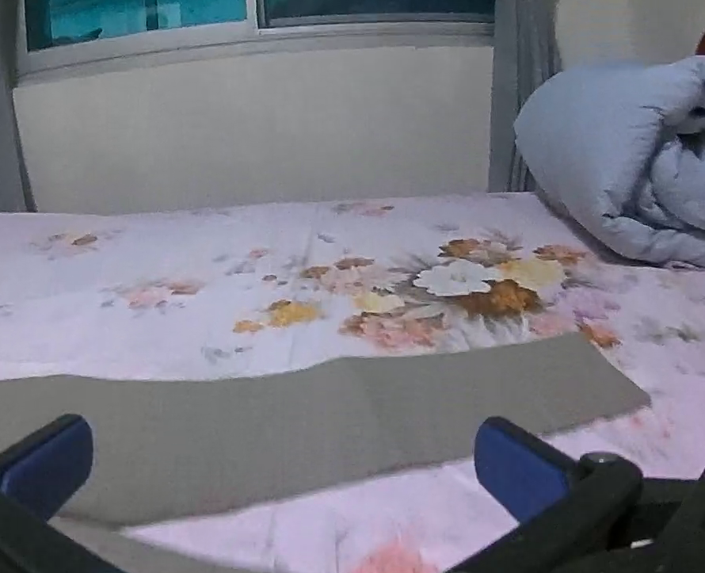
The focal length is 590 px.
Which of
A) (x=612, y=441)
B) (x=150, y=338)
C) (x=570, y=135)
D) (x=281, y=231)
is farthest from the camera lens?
(x=281, y=231)

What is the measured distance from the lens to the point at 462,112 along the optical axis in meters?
1.791

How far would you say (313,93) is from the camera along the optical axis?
5.752ft

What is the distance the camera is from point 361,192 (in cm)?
183.8

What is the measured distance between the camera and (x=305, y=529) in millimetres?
394

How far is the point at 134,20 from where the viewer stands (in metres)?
1.724

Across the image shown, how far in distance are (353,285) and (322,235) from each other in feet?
0.877

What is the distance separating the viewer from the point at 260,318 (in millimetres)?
750

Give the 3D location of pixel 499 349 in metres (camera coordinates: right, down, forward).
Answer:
(0.162, 0.068, 0.635)

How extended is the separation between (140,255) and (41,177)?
1.032m

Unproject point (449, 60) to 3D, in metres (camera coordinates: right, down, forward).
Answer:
(0.315, -0.703, 1.747)

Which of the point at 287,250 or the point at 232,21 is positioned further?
the point at 232,21

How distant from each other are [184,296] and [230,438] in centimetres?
37.9

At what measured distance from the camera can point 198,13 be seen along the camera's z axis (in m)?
1.732

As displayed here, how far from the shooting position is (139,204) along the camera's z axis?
5.924 feet

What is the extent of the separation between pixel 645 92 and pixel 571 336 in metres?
0.410

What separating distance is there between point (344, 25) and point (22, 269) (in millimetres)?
1239

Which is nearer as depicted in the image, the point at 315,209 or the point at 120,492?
the point at 120,492

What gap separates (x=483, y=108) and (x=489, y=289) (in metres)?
1.148

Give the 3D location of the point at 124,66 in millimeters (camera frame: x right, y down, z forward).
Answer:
(-715, -710, 1700)

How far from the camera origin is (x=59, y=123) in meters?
1.725

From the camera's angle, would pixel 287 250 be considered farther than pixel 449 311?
Yes

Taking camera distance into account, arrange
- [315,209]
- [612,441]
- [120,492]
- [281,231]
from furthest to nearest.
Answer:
[315,209] → [281,231] → [612,441] → [120,492]
